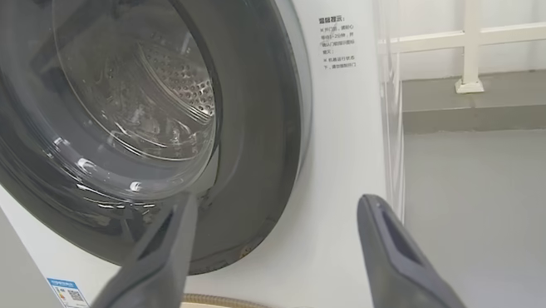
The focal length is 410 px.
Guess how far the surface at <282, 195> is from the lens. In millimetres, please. It's about 374 millimetres away.
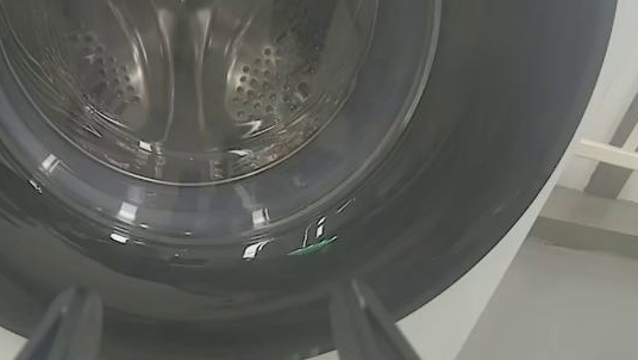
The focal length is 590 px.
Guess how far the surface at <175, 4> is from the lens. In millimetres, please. It's about 373 millimetres away.
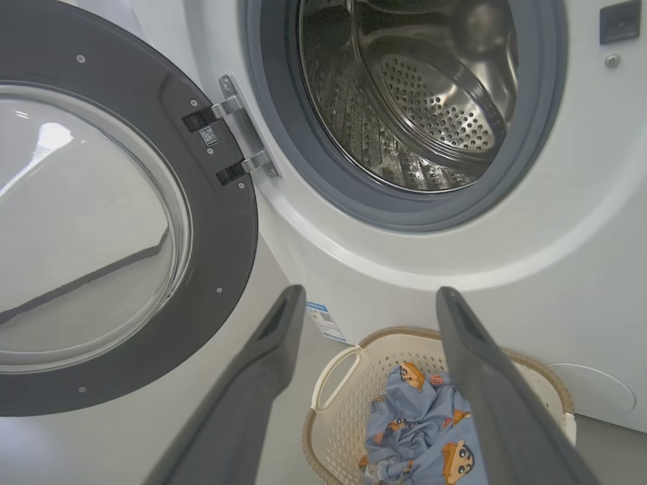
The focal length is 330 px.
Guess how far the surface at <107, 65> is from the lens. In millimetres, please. It's about 343 millimetres away.
